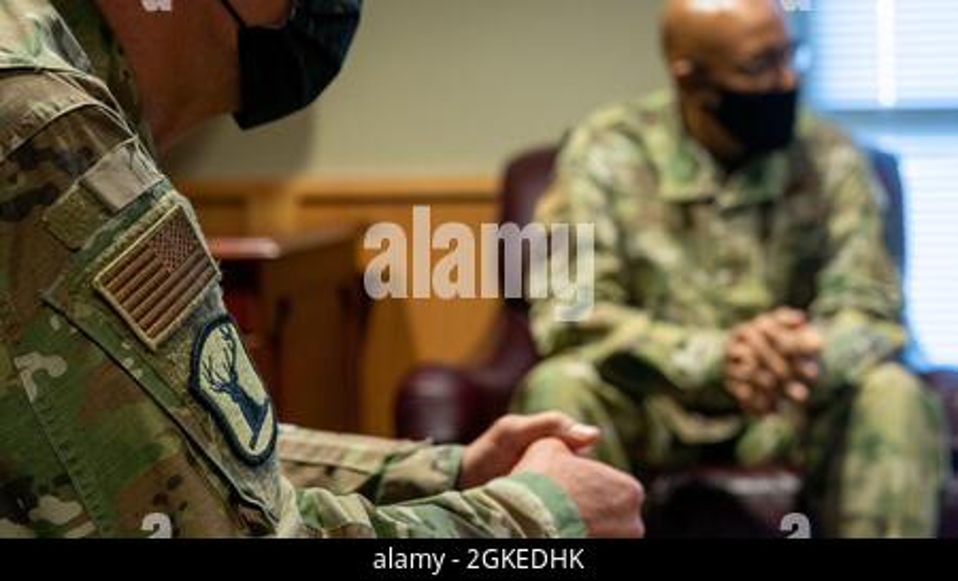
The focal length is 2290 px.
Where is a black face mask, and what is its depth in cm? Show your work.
Position in the image: (758, 118)
Edges: (712, 109), (795, 124)
Size in the image = √((795 - 712)² + (124 - 109)²) = 84 px
Physical size ≈ 13.1 cm
Depth = focal length × physical size / size in the image = 2290 × 13.1 / 84 = 357.1 cm
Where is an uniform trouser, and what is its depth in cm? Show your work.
Position in the image: (829, 445)
Edges: (518, 399), (948, 471)
Size in the image = √((948 - 518)² + (471 - 399)²) = 436 px
Physical size ≈ 64.9 cm
Depth = focal length × physical size / size in the image = 2290 × 64.9 / 436 = 340.9 cm
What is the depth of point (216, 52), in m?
2.370
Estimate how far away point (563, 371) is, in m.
3.474
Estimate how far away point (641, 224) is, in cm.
358.4
